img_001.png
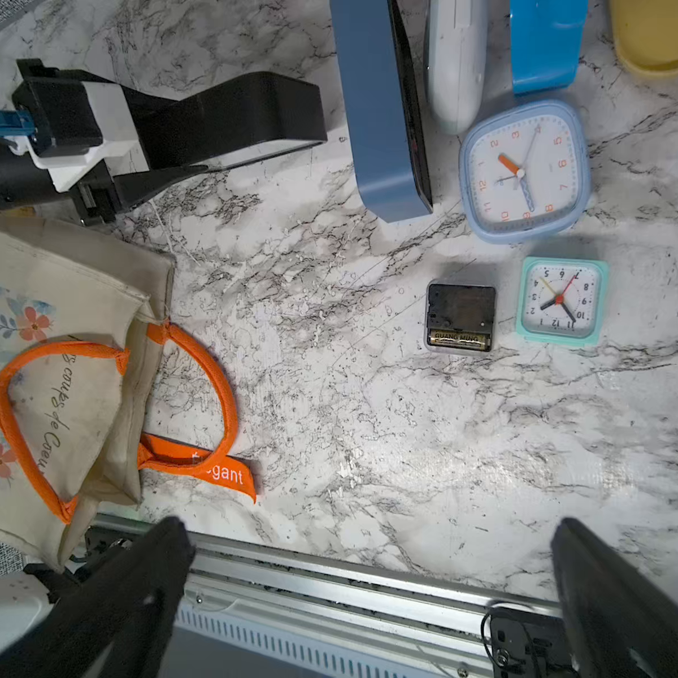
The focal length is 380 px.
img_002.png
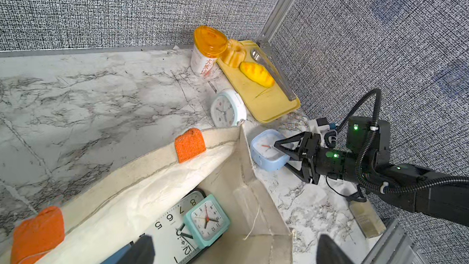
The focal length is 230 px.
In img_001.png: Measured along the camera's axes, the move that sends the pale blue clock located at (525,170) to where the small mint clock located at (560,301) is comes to 2.8 centimeters right, 9.6 centimeters down and 0.1 centimeters back.
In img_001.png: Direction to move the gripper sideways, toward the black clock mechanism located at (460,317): right.
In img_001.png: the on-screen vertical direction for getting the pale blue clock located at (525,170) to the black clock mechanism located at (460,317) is down
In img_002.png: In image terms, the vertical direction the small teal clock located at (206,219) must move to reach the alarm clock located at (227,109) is up.
